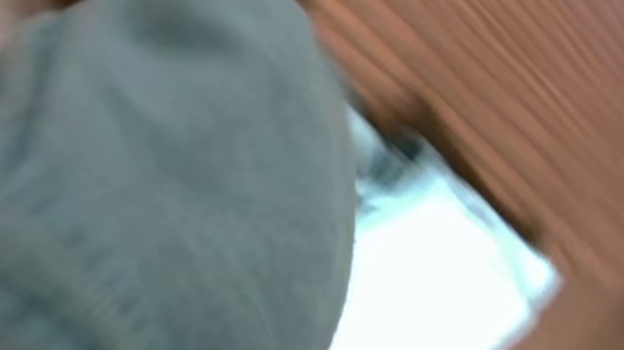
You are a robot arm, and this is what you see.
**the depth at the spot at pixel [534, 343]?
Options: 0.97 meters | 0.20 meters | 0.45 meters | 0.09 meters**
0.45 meters

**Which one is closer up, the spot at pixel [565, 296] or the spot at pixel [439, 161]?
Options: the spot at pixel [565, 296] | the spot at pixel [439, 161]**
the spot at pixel [439, 161]

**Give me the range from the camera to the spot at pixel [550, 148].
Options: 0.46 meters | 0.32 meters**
0.32 meters

